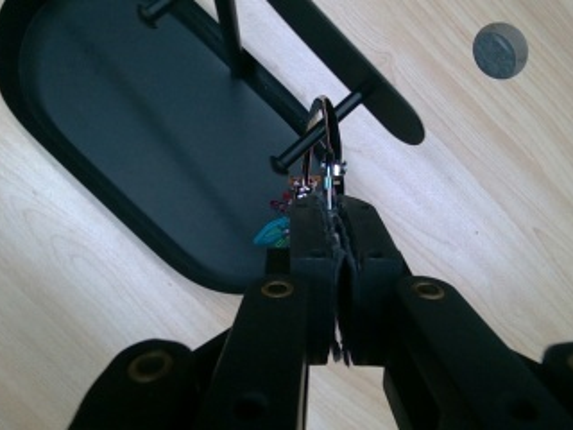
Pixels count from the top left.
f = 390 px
**Question:** Estimate how far from the lens the round grey plug near 498,47 is.
[1] 68.7 cm
[2] 33.8 cm
**Answer:** 2

**Question:** distance from camera to the spot at pixel 376,185?
[1] 57.9 cm
[2] 102.7 cm
[3] 32.7 cm
**Answer:** 3

**Question:** How far away from the viewer does the spot at pixel 33,196 sit?
[1] 31.5 cm
[2] 18.2 cm
**Answer:** 1

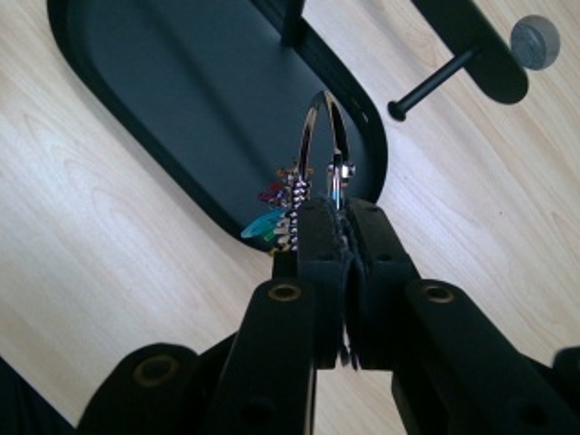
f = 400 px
**Question:** Estimate how far from the lens the spot at pixel 17,187 is.
[1] 17.5 cm
[2] 31.6 cm
**Answer:** 2

**Question:** distance from camera to the tray near 147,98?
[1] 70.5 cm
[2] 6.6 cm
[3] 14.6 cm
[4] 32.1 cm
**Answer:** 4

**Question:** How far away from the viewer does the spot at pixel 111,160 sit?
[1] 32.1 cm
[2] 14.6 cm
[3] 70.3 cm
**Answer:** 1

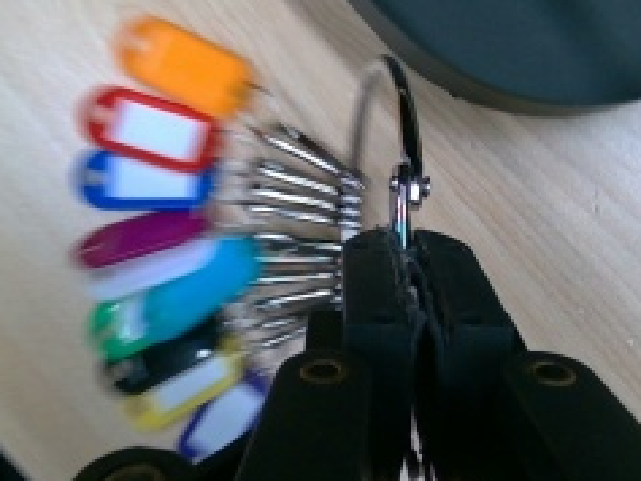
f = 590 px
**Question:** Estimate how far from the lens the spot at pixel 31,182 is.
[1] 20.9 cm
[2] 38.0 cm
[3] 69.1 cm
**Answer:** 1

**Question:** distance from camera to the spot at pixel 225,425?
[1] 20.5 cm
[2] 13.1 cm
**Answer:** 1

**Question:** How far away from the viewer does the spot at pixel 334,125 sit?
[1] 34.2 cm
[2] 19.9 cm
**Answer:** 2

